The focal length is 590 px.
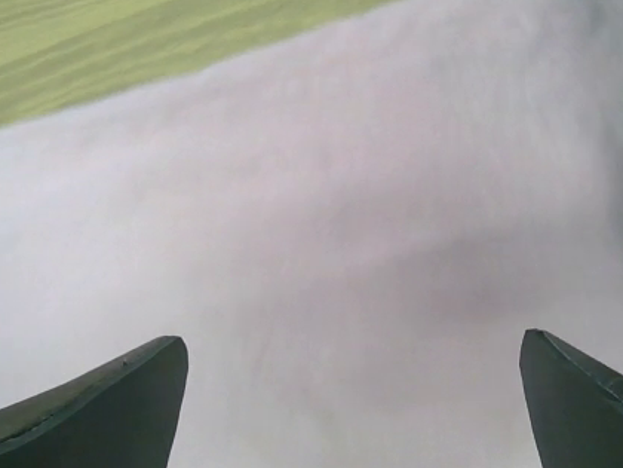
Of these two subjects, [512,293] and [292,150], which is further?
[292,150]

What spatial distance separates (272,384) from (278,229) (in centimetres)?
6.8

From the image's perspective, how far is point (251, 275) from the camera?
257 mm

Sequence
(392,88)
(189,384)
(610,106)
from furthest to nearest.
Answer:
(189,384)
(392,88)
(610,106)

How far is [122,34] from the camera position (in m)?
0.27

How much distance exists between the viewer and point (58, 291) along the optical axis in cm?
28.6

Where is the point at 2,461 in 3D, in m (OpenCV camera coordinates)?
(-0.040, 0.030, 0.079)

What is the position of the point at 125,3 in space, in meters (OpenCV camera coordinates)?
(-0.080, -0.099, 0.268)

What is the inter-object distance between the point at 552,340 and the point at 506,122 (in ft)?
0.40

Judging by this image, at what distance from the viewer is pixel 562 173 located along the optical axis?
218 millimetres

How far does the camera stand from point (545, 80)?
21.9 centimetres

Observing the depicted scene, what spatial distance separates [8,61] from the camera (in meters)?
0.29

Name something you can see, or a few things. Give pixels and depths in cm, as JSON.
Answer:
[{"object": "wood-grain tabletop", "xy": [117, 14], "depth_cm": 26.9}]

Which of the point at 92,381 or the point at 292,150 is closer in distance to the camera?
the point at 92,381

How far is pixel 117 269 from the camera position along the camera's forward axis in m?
0.28

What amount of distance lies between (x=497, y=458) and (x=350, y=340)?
7.8cm

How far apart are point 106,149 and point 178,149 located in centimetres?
3.6

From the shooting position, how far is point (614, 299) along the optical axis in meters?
0.21
